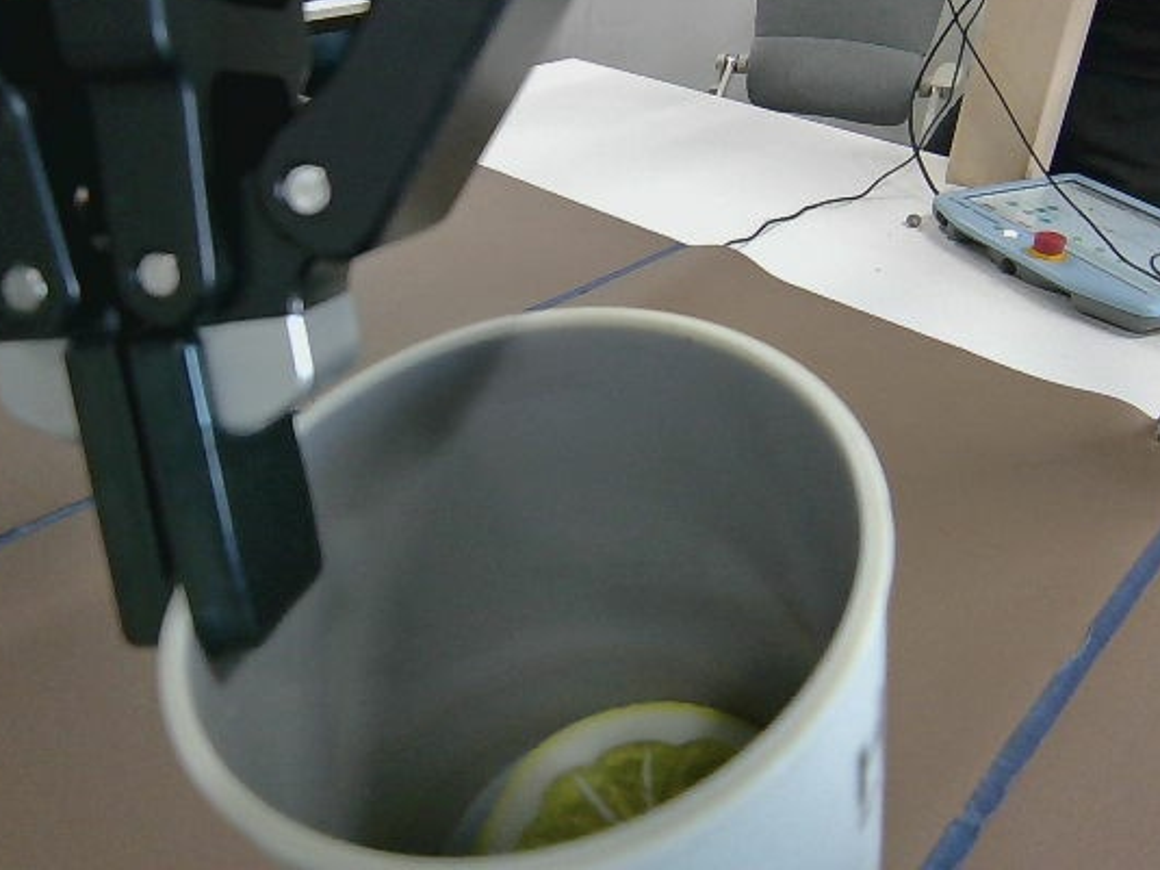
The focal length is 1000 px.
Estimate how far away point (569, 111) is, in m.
1.49
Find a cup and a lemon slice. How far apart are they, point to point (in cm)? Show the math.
Cup: at (588, 510), depth: about 17.1 cm
Lemon slice: at (612, 766), depth: about 17.4 cm
Gap across the image: about 4.5 cm
Depth gap = 17.4 - 17.1 = 0.3 cm
Distance = sqrt(gap across the image^2 + depth gap^2) = sqrt(4.5^2 + 0.3^2) = 4.5 cm
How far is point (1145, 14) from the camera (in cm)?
133.0
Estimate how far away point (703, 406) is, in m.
0.15
